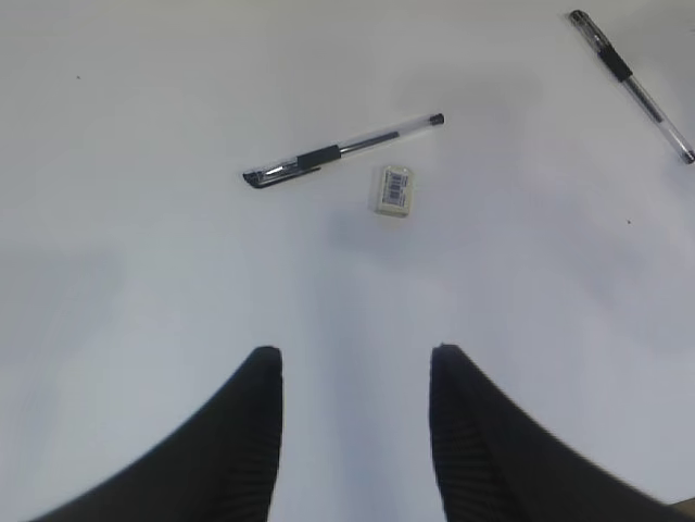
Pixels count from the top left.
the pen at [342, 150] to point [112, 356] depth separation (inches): 2.0
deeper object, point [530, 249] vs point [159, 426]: point [530, 249]
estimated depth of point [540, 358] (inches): 14.4
